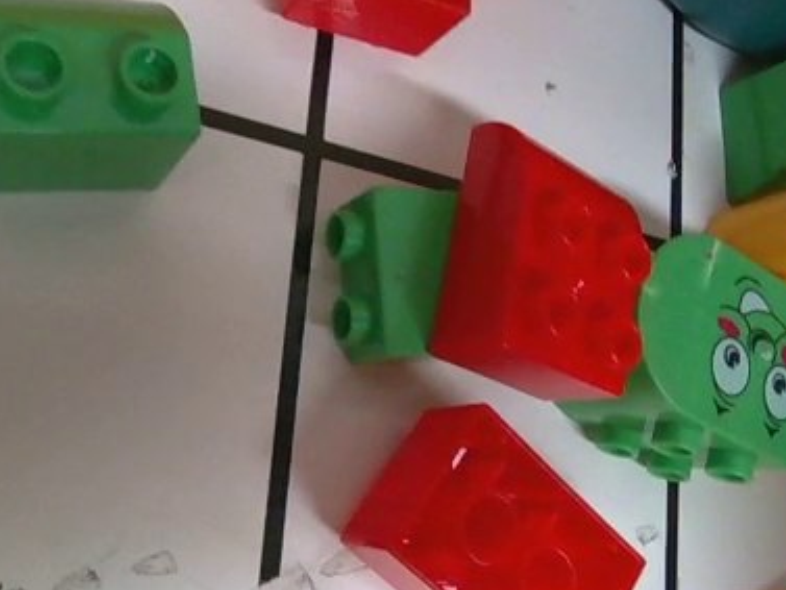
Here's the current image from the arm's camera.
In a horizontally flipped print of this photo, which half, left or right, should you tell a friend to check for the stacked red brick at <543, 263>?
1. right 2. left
2
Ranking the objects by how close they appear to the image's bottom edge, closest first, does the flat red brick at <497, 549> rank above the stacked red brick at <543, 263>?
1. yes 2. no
1
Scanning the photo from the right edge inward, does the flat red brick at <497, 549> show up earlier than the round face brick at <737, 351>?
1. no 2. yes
1
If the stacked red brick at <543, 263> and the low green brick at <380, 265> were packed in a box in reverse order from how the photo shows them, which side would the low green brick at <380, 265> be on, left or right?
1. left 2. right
2
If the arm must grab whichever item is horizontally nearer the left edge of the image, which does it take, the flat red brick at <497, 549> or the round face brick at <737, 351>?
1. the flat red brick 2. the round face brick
1
